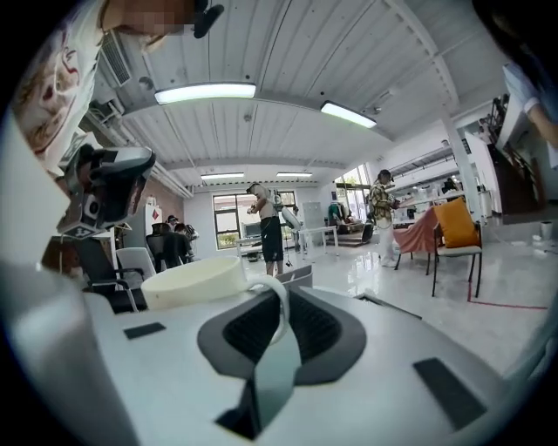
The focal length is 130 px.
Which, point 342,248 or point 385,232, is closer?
point 385,232

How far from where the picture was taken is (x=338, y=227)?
18.013 feet

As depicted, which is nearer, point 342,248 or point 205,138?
point 205,138

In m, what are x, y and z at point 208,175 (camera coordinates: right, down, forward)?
(-2.049, -1.275, 3.239)

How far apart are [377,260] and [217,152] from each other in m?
4.404

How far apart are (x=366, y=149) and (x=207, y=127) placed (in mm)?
4243

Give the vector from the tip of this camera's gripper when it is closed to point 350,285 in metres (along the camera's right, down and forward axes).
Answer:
(0.969, 0.864, 1.558)

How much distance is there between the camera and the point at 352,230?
527.9 cm

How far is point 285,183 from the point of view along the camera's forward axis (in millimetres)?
5246

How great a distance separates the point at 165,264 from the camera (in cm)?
147.0

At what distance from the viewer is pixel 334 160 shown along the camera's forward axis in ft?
13.366

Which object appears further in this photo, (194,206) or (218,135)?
(194,206)

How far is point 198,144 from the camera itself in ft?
7.821

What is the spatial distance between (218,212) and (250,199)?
1404 millimetres

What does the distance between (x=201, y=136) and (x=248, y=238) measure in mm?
2336

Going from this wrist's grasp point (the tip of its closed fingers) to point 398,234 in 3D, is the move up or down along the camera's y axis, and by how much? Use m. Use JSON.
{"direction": "down", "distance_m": 0.139}

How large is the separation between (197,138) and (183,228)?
189.3 centimetres

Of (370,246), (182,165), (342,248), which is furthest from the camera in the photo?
(342,248)

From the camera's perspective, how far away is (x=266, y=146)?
3006mm

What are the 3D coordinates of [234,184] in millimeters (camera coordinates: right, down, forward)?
(-1987, -1521, 5043)

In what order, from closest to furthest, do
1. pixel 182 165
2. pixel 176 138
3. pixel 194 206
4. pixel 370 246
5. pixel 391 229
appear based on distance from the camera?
1. pixel 391 229
2. pixel 176 138
3. pixel 182 165
4. pixel 370 246
5. pixel 194 206

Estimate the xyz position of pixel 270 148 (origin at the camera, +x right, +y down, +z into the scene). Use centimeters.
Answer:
(-31.8, -188.6, 312.1)

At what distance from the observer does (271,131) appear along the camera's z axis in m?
2.499

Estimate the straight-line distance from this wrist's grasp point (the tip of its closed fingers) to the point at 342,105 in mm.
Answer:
2505

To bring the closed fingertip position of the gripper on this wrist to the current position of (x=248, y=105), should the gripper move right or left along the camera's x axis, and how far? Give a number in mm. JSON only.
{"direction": "left", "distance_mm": 565}

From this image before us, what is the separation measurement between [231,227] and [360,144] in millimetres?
5245

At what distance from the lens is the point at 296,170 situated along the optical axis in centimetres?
447.0
